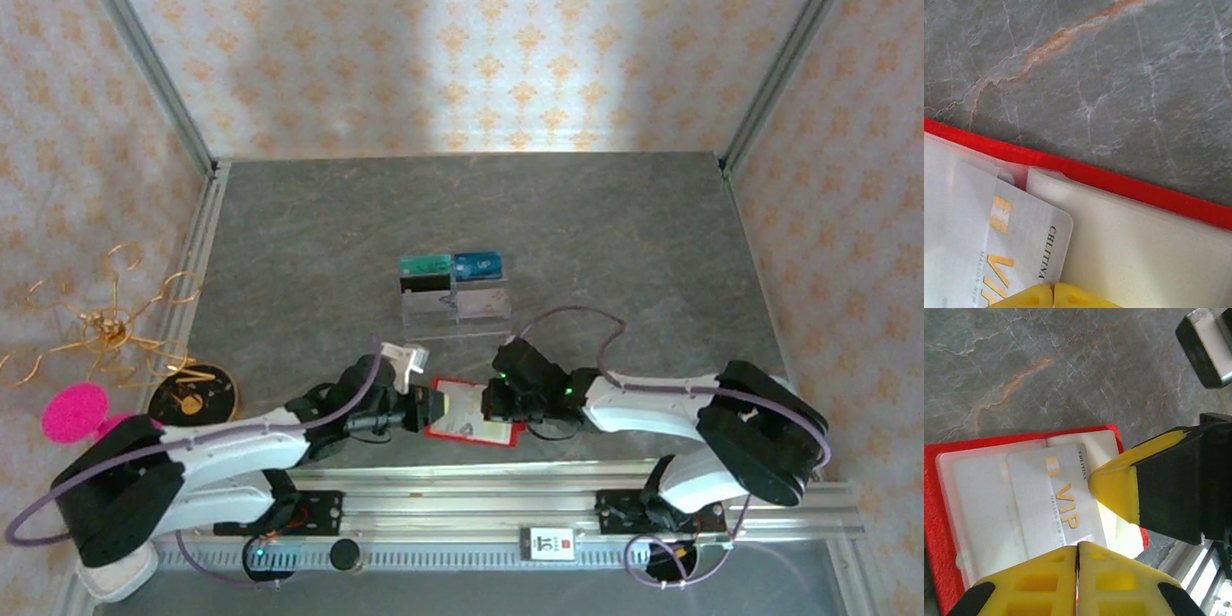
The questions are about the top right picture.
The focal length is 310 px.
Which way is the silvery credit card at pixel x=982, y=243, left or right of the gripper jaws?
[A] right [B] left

B

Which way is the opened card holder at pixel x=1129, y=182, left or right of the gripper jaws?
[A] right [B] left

A

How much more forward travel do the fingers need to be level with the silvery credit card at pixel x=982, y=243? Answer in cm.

1.8 cm.

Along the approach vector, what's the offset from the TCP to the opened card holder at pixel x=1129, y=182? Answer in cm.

1.1 cm.

